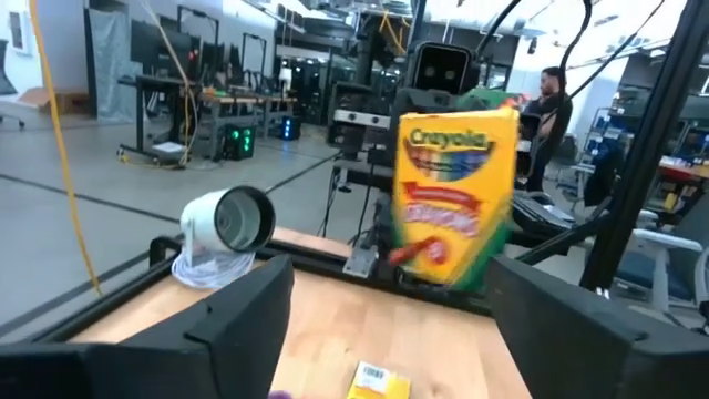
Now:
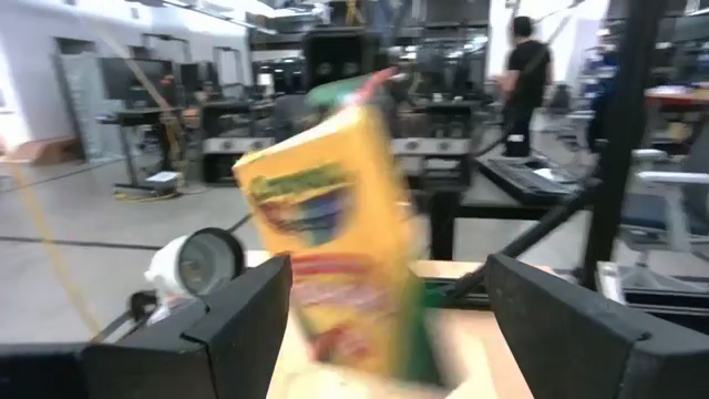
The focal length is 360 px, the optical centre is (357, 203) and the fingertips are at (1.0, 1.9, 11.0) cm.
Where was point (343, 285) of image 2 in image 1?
[448, 211]
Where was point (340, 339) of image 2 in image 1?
[428, 248]
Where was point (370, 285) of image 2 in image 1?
[469, 215]
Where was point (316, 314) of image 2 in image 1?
[415, 228]
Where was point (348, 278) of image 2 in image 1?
[454, 208]
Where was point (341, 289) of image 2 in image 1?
[445, 214]
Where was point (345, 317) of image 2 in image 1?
[439, 233]
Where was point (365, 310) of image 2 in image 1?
[456, 231]
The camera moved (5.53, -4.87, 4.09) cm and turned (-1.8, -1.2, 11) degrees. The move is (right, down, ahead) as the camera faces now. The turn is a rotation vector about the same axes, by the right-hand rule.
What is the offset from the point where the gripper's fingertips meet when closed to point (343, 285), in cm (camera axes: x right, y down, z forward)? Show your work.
Same point in image 1: (448, 211)
Lens distortion: small
With the camera's turn undone = (448, 211) rotated by (1.8, 1.2, -11) degrees = (455, 181)
Shift in x = 455 - 343 = 112 px
Pixels from centre = 455 - 357 = 98 px
Depth = (focal length · move right - pixels from centre · move ahead) / shift = (360 · 5.53 - 98 · 4.09) / 112 = (1990.8 - 400.82) / 112 = 1589.98 / 112 = 14.2 cm
Right of the camera = (x - centre x) · depth / focal length = (343 - 357) · 14.2 / 360 = -0.6 cm
Down from the camera = (y - centre y) · depth / focal length = (285 - 203) · 14.2 / 360 = 3.2 cm
Offset = (right, down, depth) - fingertips = (-0.6, 3.2, 14.2) - (1.0, 1.9, 11.0) = (-1.6, 1.3, 3.2) cm
Is that point where the fingertips would close? no
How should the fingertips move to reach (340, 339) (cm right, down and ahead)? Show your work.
Same point in image 1: (428, 248)
Lens distortion: small
With the camera's turn undone = (428, 248) rotated by (1.8, 1.2, -11) degrees = (442, 222)
Shift in y = 222 - 339 = -117 px
Pixels from centre = 222 - 203 = 19 px
Depth = (focal length · move down - pixels from centre · move ahead) / shift = (360 · (-4.87) - 19 · 4.09) / (-117) = (-1753.2 - 77.71) / (-117) = -1830.91 / (-117) = 15.6 cm
Right of the camera = (x - centre x) · depth / focal length = (340 - 357) · 15.6 / 360 = -0.7 cm
Down from the camera = (y - centre y) · depth / focal length = (339 - 203) · 15.6 / 360 = 5.9 cm
Offset = (right, down, depth) - fingertips = (-0.7, 5.9, 15.6) - (1.0, 1.9, 11.0) = (-1.7, 4.0, 4.6) cm
Is that point where the fingertips would close? no
